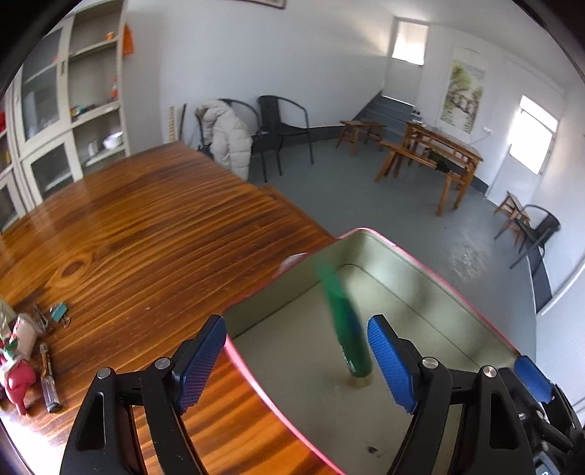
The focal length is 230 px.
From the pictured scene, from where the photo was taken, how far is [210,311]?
0.205 m

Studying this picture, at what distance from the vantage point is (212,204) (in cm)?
33.1

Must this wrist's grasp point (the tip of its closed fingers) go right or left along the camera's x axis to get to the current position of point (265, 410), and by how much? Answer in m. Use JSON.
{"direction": "left", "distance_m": 0.024}

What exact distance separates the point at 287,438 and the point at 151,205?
1.239ft

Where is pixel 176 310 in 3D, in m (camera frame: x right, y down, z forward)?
(-0.119, 0.053, 0.199)

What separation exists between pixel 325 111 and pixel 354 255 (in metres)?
3.179

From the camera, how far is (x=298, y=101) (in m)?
2.247

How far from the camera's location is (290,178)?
6.614 ft

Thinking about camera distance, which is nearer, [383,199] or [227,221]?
[227,221]

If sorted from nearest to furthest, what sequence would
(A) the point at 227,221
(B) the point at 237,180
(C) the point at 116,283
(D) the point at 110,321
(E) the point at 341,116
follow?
(D) the point at 110,321
(C) the point at 116,283
(A) the point at 227,221
(B) the point at 237,180
(E) the point at 341,116

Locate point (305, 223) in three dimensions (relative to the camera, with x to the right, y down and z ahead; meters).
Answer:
(0.014, -0.048, 0.321)

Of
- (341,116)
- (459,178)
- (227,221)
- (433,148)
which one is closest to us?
(227,221)

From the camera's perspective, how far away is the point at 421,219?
1.819 meters

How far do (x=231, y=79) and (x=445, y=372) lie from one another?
2333 millimetres

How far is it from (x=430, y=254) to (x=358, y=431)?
168.3 centimetres

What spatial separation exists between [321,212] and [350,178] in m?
0.782

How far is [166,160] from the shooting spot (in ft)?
1.503

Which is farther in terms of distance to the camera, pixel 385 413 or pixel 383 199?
pixel 383 199

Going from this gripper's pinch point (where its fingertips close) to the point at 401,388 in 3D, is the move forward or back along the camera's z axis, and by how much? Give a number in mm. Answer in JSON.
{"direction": "back", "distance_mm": 63}

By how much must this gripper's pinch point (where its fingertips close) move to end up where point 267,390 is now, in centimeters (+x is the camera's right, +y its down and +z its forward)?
(-2.2, 6.8, 2.1)

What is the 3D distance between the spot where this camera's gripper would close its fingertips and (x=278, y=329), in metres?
0.073

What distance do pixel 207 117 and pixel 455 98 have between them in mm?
3822

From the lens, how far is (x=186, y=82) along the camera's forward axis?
1.279 m

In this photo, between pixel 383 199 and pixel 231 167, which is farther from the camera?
pixel 383 199

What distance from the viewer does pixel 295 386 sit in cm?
15.8

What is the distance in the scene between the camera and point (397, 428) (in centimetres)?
13.1

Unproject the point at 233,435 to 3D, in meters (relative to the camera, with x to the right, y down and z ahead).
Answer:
(-0.048, 0.136, 0.127)
